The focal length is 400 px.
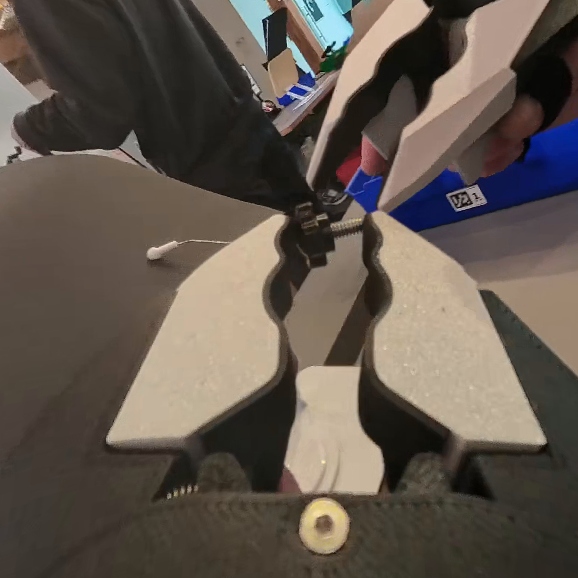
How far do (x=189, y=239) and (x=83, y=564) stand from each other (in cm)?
31.6

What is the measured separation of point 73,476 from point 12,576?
0.038 ft

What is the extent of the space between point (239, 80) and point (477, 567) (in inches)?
48.93

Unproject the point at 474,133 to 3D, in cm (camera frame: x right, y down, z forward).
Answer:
(6.6, -5.5, 12.9)

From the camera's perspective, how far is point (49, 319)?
29.4 centimetres

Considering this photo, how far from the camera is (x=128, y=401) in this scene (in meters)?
0.073

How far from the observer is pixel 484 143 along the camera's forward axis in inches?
6.26

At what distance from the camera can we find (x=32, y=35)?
88.2 cm

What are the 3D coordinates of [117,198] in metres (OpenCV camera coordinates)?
(-0.159, -0.088, 0.386)

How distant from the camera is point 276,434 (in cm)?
8.1

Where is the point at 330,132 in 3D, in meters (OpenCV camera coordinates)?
(0.017, -0.062, 0.149)

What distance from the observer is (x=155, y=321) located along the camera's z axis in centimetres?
8.9

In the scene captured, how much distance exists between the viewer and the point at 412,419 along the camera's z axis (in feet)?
0.218

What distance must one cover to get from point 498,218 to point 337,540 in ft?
1.552

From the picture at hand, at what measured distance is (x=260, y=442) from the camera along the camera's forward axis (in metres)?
0.076

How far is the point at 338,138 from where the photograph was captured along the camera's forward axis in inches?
5.98
